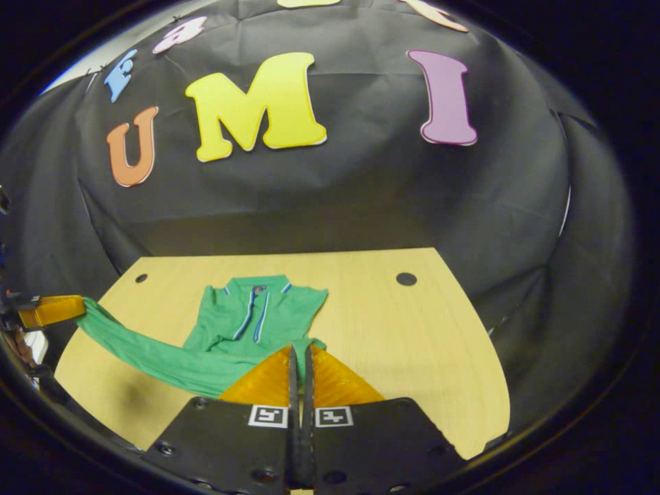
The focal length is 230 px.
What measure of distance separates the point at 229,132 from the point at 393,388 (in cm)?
68.8

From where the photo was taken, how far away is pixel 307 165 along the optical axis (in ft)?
1.54

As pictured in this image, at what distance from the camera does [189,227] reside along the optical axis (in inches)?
22.44

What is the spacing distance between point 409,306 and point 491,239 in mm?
348

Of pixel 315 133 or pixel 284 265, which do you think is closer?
pixel 315 133

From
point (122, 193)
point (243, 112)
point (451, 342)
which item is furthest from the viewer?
point (122, 193)

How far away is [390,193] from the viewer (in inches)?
20.01

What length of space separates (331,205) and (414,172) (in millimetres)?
224

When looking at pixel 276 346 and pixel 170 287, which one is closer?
pixel 276 346

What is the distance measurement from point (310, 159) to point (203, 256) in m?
0.50

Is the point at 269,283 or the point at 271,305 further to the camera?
the point at 269,283

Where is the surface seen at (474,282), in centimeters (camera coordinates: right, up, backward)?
(46.1, -12.0, -58.0)

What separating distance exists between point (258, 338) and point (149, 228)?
59.0cm

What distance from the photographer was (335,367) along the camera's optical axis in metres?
0.11

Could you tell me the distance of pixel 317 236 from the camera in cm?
60.6

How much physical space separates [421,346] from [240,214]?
0.55 m

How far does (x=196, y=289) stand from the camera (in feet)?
1.66

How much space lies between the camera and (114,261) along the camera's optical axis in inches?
25.77

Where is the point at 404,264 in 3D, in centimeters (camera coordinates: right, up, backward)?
(20.9, -5.2, -58.9)

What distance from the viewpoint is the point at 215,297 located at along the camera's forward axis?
1.582 feet

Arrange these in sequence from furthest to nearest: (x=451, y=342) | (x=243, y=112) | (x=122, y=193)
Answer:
(x=122, y=193)
(x=243, y=112)
(x=451, y=342)

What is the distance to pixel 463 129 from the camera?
370 mm

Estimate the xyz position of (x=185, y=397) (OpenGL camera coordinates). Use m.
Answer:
(-0.235, -0.293, -0.225)
